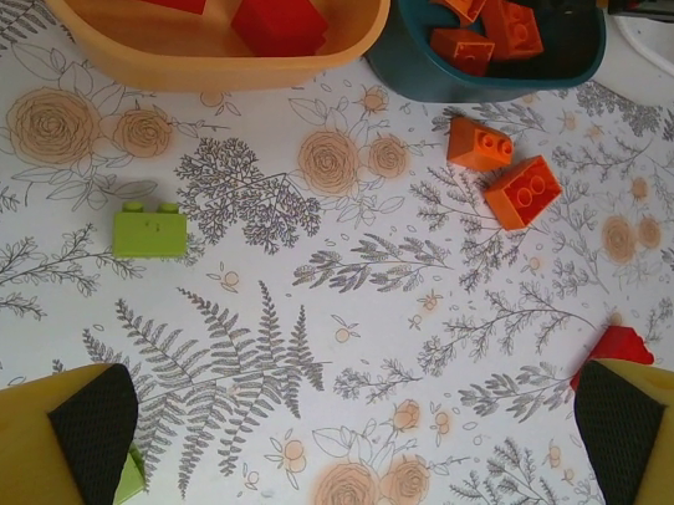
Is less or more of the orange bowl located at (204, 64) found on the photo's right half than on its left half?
less
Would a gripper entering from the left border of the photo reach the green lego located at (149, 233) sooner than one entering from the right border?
yes
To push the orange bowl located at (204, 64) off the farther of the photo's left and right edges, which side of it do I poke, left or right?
left
